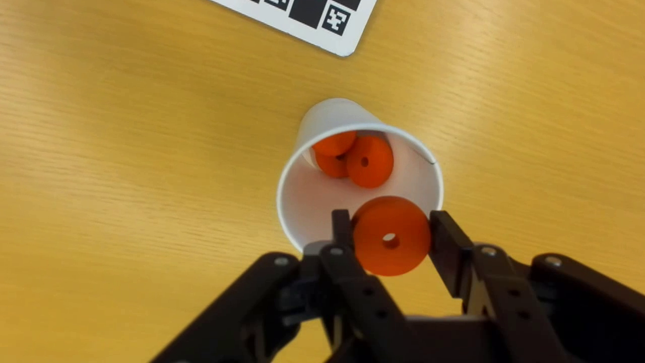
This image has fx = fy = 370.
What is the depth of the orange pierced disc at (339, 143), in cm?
27.1
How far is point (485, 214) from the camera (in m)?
0.341
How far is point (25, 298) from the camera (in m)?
0.340
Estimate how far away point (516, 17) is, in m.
0.263
